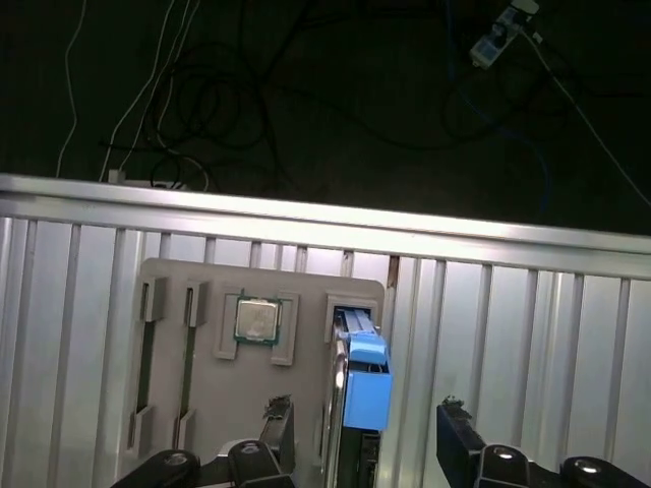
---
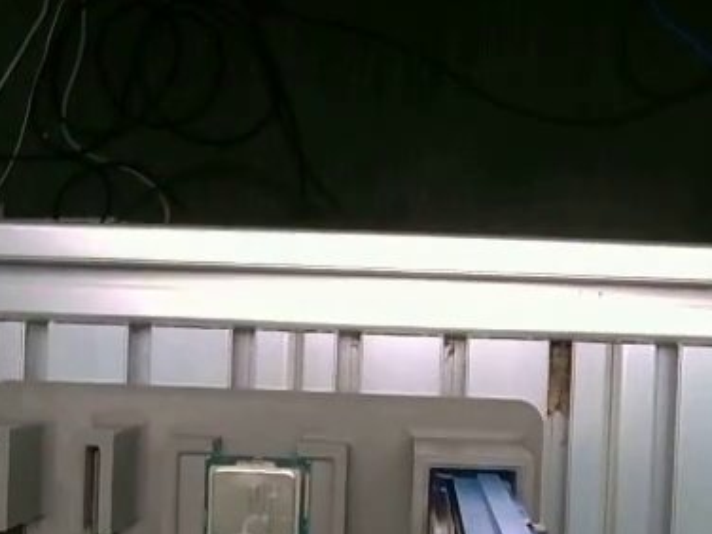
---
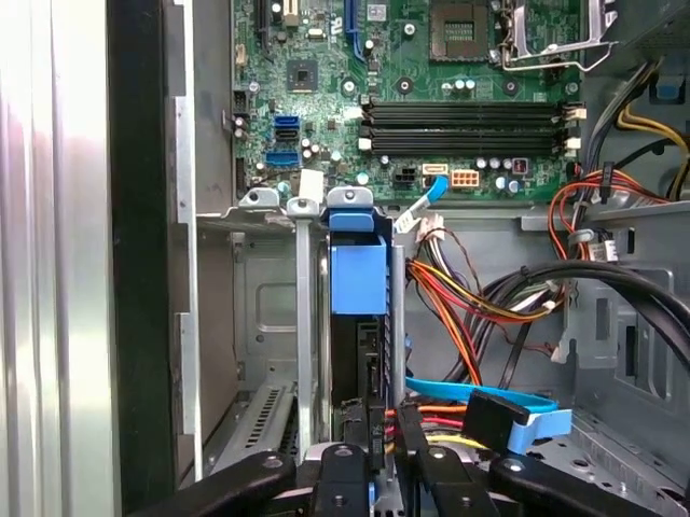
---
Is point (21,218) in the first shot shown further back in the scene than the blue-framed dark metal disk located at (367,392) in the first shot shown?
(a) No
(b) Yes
(b) Yes
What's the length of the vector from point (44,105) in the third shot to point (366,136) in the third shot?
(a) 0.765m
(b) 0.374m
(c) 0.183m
(c) 0.183m
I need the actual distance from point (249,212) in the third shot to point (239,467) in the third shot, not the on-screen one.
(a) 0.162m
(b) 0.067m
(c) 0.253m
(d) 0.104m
(d) 0.104m
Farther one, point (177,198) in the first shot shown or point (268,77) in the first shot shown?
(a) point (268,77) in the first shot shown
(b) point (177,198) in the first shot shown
(a) point (268,77) in the first shot shown
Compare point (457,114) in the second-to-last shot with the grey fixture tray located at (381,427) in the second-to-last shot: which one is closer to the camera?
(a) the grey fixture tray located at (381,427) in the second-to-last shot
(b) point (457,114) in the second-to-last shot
(a) the grey fixture tray located at (381,427) in the second-to-last shot
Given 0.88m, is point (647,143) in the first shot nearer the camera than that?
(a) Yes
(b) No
(b) No
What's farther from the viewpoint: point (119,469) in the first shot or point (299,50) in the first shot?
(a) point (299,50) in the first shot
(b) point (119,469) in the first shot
(a) point (299,50) in the first shot
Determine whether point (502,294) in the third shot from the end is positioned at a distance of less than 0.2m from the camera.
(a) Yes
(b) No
(b) No
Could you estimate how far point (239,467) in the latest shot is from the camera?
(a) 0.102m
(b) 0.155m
(a) 0.102m
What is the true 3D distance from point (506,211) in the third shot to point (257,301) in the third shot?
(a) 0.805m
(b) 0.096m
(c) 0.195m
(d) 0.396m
(c) 0.195m
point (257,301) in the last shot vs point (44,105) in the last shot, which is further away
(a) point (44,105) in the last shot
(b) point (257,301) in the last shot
(b) point (257,301) in the last shot
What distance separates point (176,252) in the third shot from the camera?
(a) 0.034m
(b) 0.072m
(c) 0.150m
(c) 0.150m
